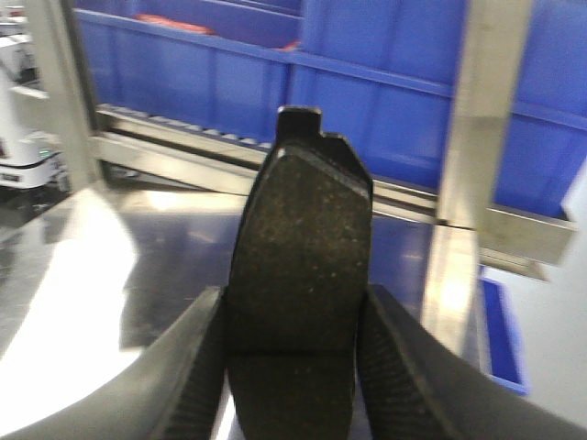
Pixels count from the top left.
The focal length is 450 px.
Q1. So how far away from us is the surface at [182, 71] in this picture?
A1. Roughly 81.2 cm.

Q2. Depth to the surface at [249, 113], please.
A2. Roughly 81.4 cm.

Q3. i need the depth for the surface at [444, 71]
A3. Maybe 64.6 cm.

